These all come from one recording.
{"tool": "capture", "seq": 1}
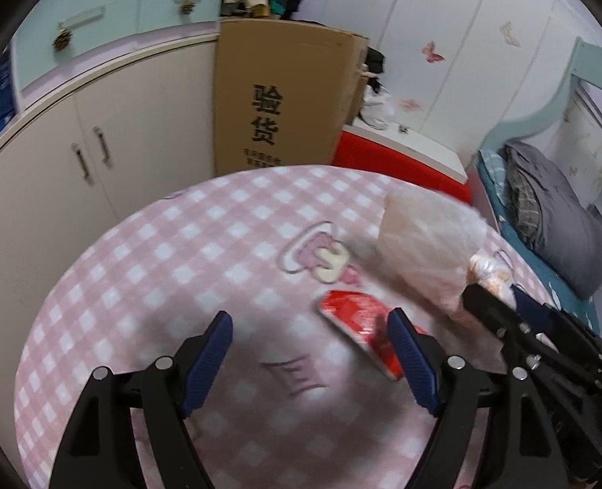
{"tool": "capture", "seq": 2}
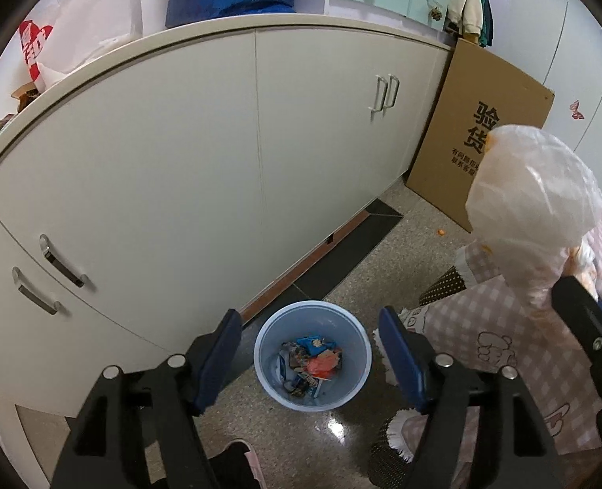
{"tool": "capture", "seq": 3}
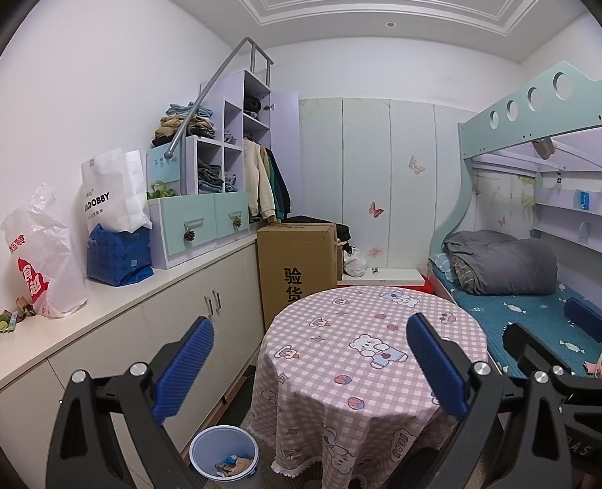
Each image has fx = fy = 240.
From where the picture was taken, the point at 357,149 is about 185.4 centimetres away.
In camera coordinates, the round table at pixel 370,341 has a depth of 51.3 centimetres.
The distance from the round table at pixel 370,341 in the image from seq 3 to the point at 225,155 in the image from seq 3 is 138.0 centimetres.
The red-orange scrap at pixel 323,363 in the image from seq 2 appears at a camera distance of 59.1 centimetres.
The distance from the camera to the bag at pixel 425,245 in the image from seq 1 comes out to 11.3 centimetres.
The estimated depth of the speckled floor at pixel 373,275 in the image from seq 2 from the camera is 86.4 centimetres.
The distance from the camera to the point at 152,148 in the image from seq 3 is 110.6 centimetres.
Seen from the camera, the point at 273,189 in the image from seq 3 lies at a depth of 163.8 centimetres.
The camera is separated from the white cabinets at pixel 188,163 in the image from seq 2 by 28.9 centimetres.
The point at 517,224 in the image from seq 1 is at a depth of 71.3 centimetres.
